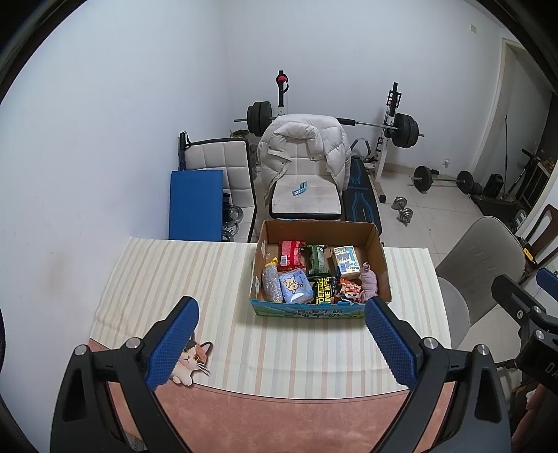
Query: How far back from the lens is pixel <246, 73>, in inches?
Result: approx. 54.5 in
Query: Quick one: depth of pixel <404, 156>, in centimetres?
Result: approx. 183.8 cm
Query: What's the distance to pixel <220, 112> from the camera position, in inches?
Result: approx. 53.2 in
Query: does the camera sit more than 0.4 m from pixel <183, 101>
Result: yep
